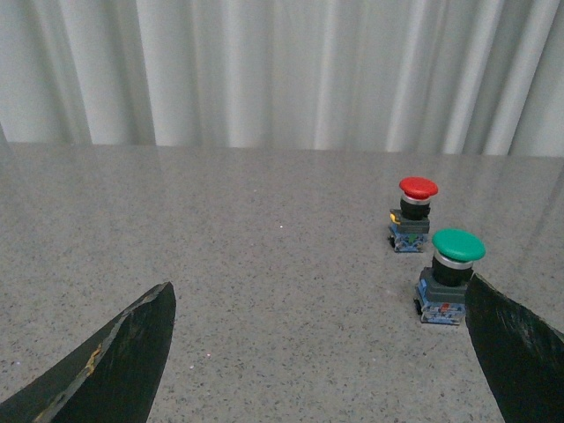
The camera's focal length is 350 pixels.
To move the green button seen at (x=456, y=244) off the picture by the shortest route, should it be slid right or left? Right
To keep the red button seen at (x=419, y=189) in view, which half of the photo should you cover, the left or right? Left
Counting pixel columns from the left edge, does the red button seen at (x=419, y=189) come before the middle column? No
